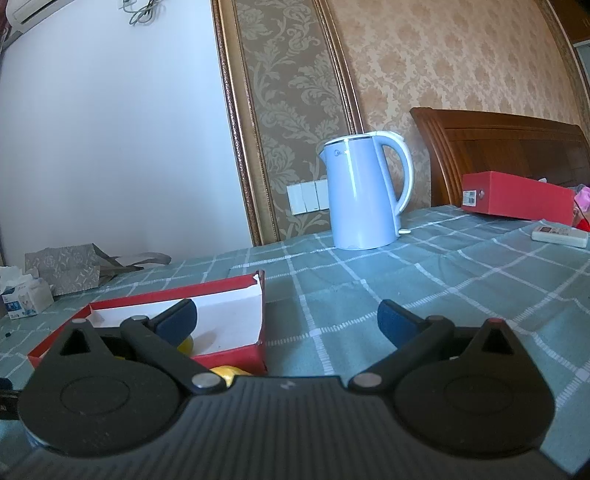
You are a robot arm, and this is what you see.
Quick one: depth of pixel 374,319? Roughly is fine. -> ~11 inches.
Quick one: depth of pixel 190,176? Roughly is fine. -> ~34 inches.
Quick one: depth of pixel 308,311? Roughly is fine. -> ~13 inches.
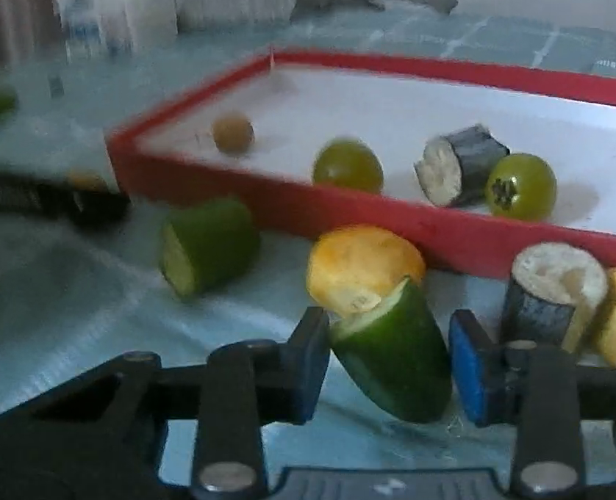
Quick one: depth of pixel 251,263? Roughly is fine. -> ~10 inches.
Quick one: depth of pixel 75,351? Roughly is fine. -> ~8 inches.
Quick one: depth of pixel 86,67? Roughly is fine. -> ~23 inches.
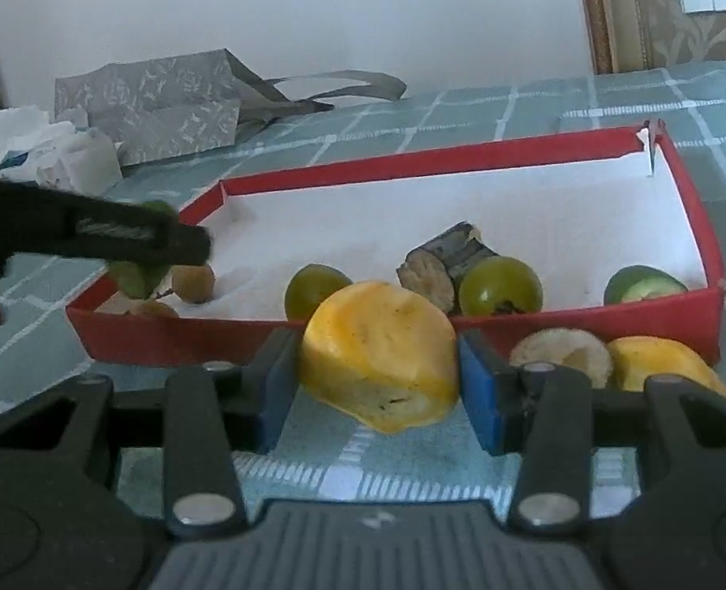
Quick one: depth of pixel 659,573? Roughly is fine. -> ~2 inches.
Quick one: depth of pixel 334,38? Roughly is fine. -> ~34 inches.
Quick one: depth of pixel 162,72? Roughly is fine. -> ~25 inches.
